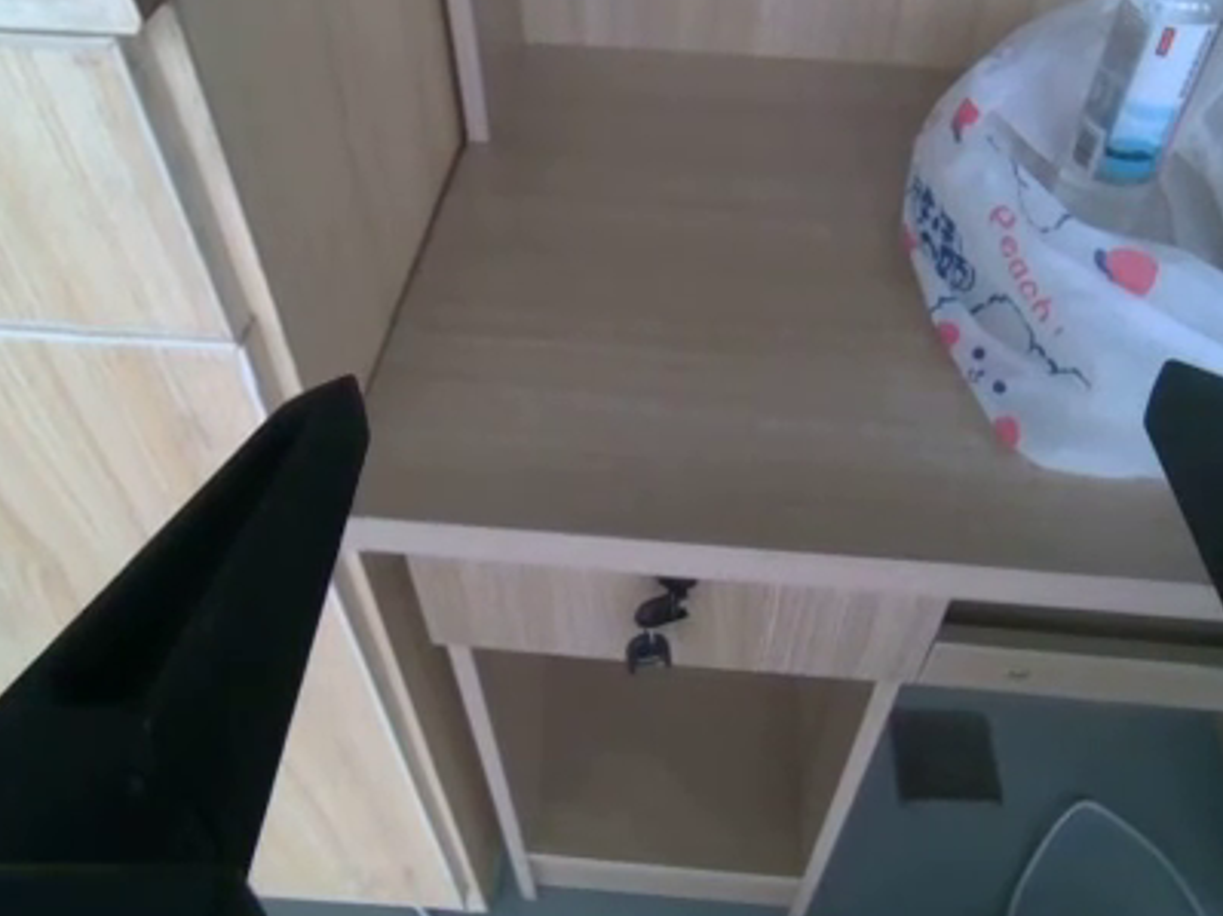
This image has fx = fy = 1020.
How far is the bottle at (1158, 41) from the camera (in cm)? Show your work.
True size ≈ 4.9 cm
Opposite edges: (1115, 22), (1202, 60)
Size in the image = √((1202 - 1115)² + (60 - 22)²) = 95 px
Depth = focal length × true size / size in the image = 1020 × 4.9 / 95 = 52.6 cm
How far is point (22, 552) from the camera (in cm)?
52.0
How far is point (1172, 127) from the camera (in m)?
0.567
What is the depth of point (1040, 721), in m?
1.162
